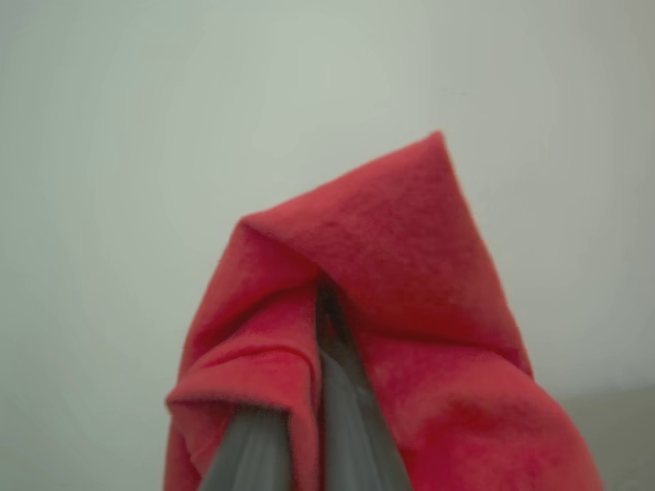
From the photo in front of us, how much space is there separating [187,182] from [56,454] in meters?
0.586

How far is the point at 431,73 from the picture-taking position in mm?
687

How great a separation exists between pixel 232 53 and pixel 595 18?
30.39 inches

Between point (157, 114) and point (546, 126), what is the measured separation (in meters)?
0.783

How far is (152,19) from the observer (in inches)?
23.27

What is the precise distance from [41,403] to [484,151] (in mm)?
1003

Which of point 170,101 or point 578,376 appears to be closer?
point 170,101

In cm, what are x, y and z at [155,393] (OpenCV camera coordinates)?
(-33.5, 28.7, 60.3)

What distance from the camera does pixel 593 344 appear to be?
0.762 m

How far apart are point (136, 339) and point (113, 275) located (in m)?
0.129

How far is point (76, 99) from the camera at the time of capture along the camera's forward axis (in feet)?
1.883

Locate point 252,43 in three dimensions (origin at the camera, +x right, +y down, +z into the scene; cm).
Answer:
(-13.9, -36.8, 62.5)

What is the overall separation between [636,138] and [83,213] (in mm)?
1172

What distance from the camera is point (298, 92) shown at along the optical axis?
64.4 cm

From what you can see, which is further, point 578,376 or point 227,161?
point 578,376

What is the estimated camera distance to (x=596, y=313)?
76.2 centimetres

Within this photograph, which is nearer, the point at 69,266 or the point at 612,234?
the point at 69,266

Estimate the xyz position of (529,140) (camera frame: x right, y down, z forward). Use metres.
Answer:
(0.425, -0.222, 0.725)

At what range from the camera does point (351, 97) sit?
66.2 cm

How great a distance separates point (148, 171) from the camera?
601 millimetres

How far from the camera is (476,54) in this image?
0.701 metres
